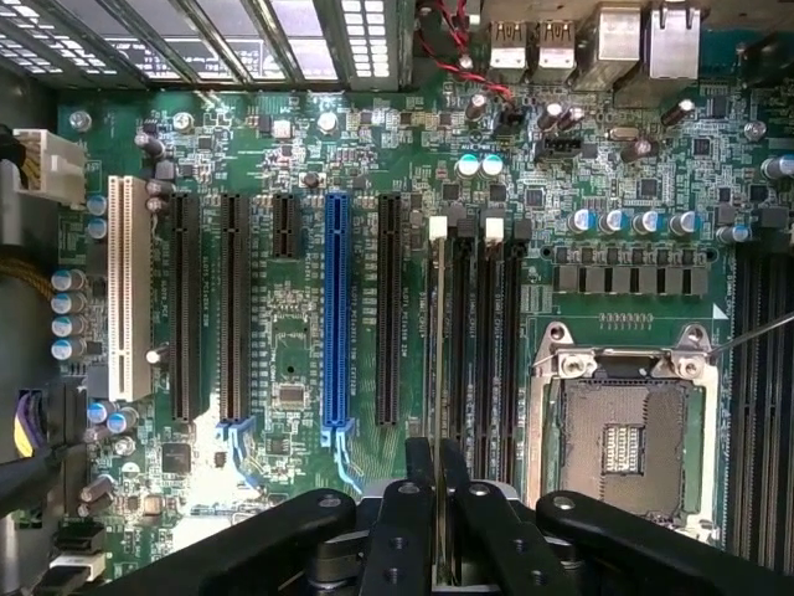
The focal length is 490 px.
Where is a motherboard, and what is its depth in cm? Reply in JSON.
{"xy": [331, 276], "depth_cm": 18.7}
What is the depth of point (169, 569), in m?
0.077
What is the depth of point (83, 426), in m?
0.197
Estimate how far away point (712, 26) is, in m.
0.177
